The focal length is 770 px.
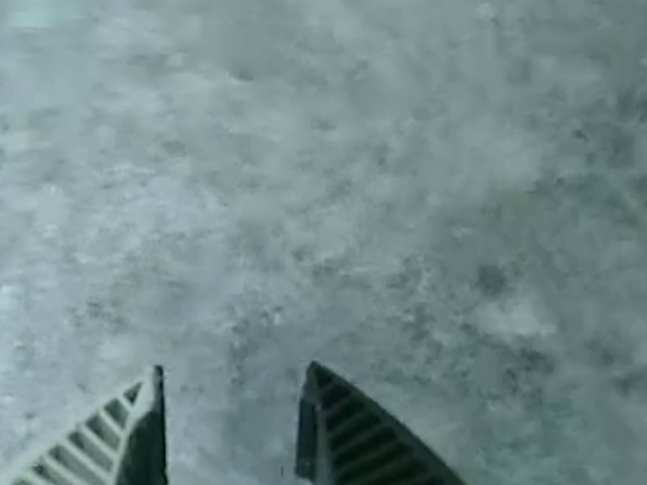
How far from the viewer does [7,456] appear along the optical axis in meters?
0.141

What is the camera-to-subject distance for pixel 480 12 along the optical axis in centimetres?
14.5

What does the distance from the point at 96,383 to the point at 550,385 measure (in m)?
0.084

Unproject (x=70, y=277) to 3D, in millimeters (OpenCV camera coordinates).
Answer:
(-47, 7, 142)

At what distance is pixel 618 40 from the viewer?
145 millimetres

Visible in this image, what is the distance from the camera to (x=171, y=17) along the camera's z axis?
0.468 ft

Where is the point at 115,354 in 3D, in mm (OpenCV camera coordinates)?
(-39, 21, 142)

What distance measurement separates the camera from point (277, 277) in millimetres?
143

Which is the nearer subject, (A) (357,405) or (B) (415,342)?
(A) (357,405)

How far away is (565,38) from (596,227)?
0.034m

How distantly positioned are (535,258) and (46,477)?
9.3 centimetres

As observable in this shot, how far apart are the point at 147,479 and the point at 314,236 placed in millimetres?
54

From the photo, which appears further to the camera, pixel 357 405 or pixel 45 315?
pixel 45 315

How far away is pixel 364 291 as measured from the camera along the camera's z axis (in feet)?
0.471

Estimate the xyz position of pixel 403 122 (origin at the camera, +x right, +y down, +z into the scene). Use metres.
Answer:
(0.015, -0.022, 0.144)

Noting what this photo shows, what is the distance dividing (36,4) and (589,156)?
0.105 m

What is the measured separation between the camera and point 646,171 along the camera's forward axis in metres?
0.145

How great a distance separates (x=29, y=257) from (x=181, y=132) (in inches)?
1.46

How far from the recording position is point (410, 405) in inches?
5.66

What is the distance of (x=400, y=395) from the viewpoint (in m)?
0.144

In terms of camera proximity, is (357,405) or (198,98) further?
(198,98)
